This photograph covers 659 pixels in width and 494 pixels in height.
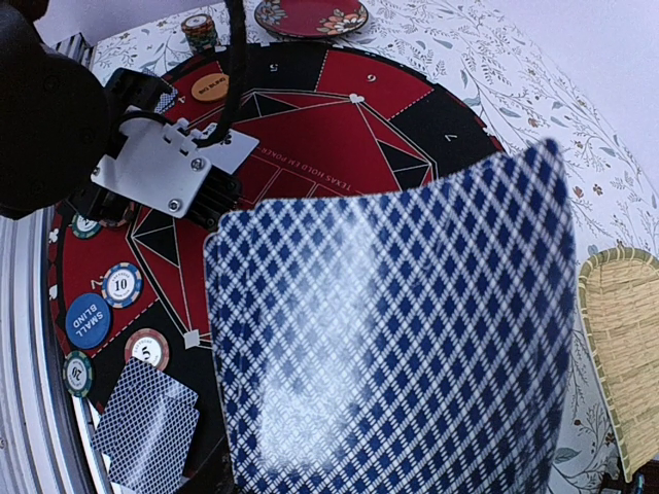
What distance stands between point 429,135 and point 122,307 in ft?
1.092

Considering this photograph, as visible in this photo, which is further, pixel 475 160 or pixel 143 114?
pixel 475 160

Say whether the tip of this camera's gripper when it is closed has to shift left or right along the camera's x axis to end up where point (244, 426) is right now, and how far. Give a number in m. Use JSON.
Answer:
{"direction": "left", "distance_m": 0.018}

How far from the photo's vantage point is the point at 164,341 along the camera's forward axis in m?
0.240

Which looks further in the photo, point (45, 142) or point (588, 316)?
point (588, 316)

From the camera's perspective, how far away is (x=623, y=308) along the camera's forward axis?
0.874 feet

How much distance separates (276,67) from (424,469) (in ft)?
1.374

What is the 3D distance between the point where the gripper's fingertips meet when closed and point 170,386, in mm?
186

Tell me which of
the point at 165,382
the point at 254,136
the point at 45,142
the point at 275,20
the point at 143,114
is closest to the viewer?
the point at 45,142

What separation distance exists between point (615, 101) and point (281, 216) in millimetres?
574

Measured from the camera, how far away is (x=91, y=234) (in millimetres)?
272

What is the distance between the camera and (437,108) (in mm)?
362

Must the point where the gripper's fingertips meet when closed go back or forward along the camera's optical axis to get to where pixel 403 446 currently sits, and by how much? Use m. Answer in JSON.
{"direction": "back", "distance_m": 0.044}

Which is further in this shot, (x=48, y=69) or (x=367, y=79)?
(x=367, y=79)

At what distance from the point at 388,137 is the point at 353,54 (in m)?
0.147

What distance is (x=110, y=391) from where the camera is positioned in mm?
220

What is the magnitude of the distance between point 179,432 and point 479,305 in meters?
0.240

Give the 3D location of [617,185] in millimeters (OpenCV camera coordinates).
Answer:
(370, -77, 345)

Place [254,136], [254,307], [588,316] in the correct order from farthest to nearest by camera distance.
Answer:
[254,136]
[588,316]
[254,307]

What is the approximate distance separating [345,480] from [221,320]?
0.121 feet

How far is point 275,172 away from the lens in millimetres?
311

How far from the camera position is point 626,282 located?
0.894 ft

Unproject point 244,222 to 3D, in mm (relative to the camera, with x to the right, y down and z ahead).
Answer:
(-16, -4, 64)

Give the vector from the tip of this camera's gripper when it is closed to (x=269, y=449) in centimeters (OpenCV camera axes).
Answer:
(-1.3, -1.5, -3.7)

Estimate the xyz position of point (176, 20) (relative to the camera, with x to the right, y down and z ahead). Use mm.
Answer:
(-241, -350, 431)

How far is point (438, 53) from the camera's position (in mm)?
416

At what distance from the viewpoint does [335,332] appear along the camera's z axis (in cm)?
5.7
